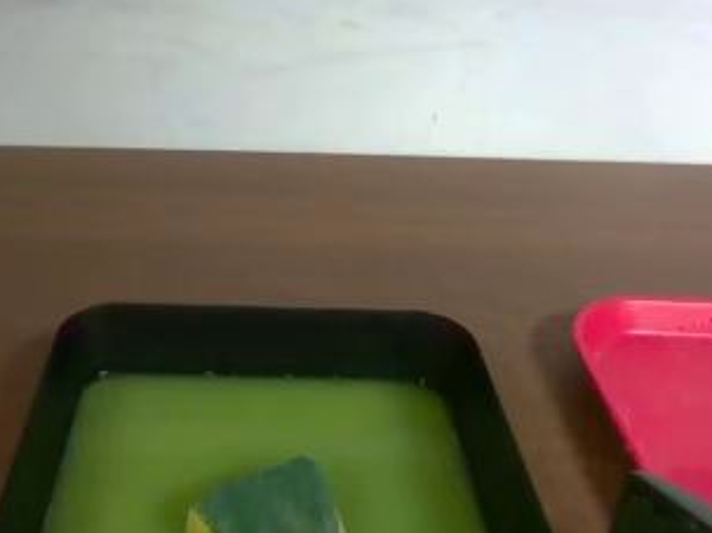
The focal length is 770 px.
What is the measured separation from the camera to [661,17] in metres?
0.611

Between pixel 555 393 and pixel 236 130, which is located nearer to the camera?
pixel 555 393

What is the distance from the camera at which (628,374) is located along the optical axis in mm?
413

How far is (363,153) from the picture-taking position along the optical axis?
63.7 cm

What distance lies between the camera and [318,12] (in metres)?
0.574

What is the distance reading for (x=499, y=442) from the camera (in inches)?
12.32

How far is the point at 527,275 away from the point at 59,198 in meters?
0.321

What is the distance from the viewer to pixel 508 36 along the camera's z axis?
1.978ft

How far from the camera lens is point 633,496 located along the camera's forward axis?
0.098m

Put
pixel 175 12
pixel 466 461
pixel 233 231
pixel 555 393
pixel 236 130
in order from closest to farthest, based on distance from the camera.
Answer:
pixel 466 461 → pixel 555 393 → pixel 233 231 → pixel 175 12 → pixel 236 130

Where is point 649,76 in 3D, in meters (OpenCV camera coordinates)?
(0.228, -0.151, 0.635)

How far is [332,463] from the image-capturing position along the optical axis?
33.0 cm

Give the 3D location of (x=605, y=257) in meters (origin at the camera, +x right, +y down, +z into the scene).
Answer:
(0.159, -0.007, 0.524)

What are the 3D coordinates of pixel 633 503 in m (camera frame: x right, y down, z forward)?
(0.033, 0.028, 0.097)

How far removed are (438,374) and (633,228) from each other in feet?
0.851

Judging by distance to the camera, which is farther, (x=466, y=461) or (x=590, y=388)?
(x=590, y=388)

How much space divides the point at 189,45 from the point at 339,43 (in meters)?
0.116

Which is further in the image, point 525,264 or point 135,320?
point 525,264

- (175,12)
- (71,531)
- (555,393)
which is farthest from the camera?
(175,12)

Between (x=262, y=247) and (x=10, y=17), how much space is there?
0.272 metres

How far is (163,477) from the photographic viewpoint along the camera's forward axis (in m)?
0.310

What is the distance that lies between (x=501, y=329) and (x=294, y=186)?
0.672 feet

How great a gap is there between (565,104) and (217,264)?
33.0cm
